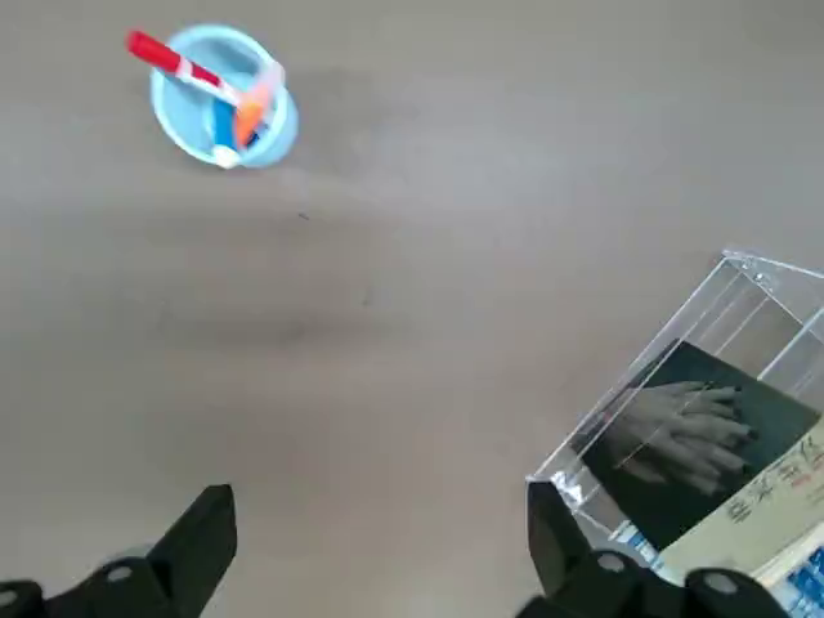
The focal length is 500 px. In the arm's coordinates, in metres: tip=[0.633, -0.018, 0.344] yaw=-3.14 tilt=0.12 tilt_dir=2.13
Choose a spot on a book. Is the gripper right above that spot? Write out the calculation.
Book: at (702, 438)
Where the gripper would land: (384, 293)
Gap right in the image ≈ 0.271 m
Gap up in the image ≈ -0.113 m
Image right, in the arm's axes = (cos(yaw), sin(yaw)) = (cos(-3.14), sin(-3.14)) = (-1.000, -0.002)
Image up, in the arm's axes = (-sin(yaw), cos(yaw)) = (0.002, -1.000)
Move = gap right * image right + gap up * image up = 0.271 * (-1.000, -0.002) + (-0.113) * (0.002, -1.000) = (-0.271, 0.112) m
Target = tip + move = (0.633, -0.018) + (-0.271, 0.112) = (0.362, 0.094) m
Distance to move = sqrt((-0.271)^2 + 0.112^2) = 0.293 m
Lined up (within 0.02 m)? 0.293 >= 0.02, so no
